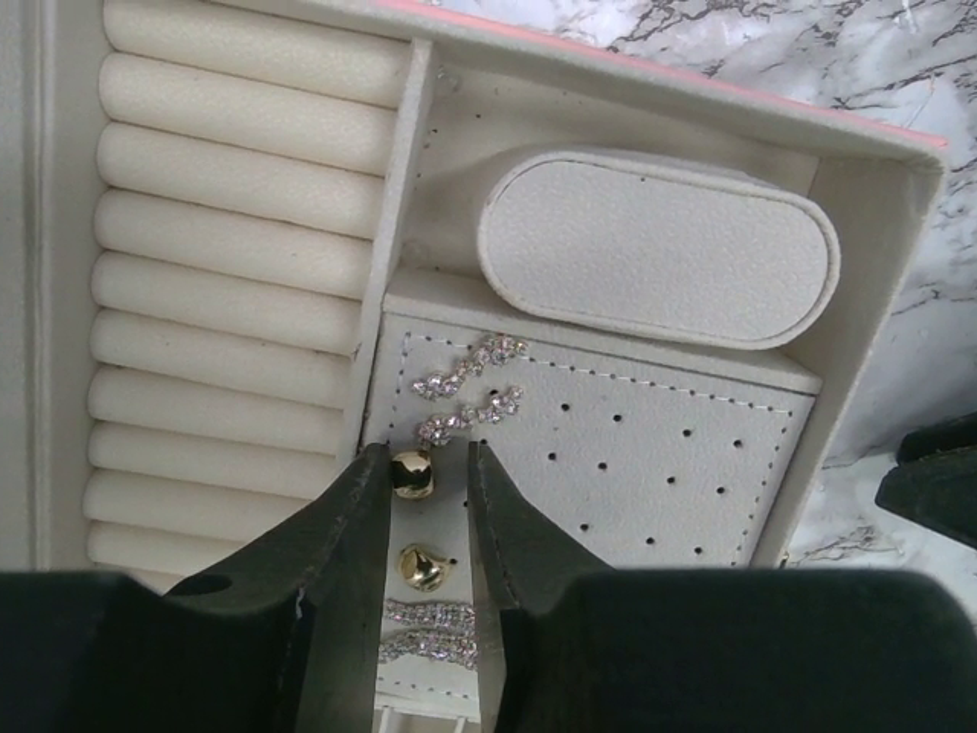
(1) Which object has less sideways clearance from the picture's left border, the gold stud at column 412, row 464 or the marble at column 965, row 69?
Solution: The gold stud.
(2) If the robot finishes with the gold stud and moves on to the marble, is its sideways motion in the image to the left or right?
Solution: Right.
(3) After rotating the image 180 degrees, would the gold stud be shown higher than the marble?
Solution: Yes.
